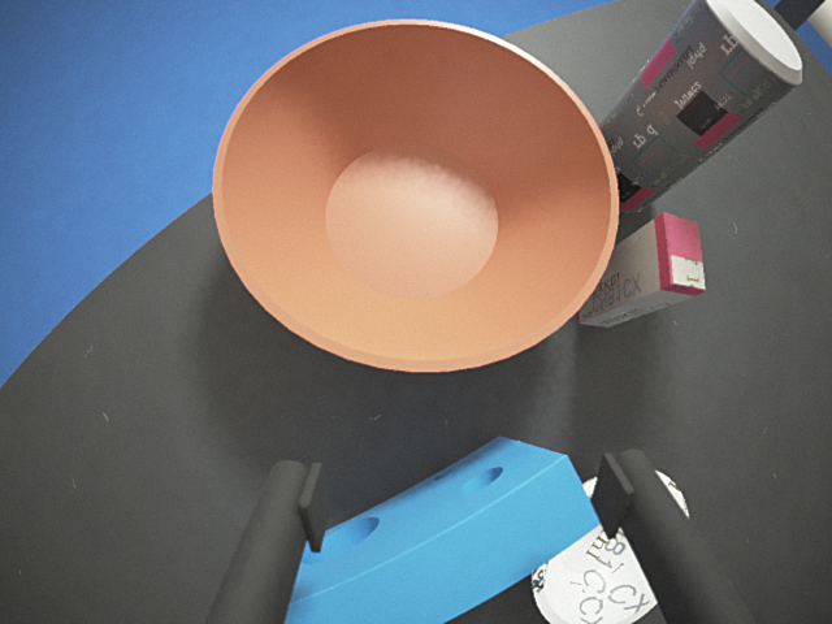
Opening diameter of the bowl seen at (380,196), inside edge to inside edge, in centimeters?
15.2

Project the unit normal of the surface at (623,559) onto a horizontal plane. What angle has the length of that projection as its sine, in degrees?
45

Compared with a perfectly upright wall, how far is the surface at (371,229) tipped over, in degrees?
90

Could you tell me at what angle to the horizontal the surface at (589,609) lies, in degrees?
58

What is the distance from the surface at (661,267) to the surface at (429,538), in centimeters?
11.9

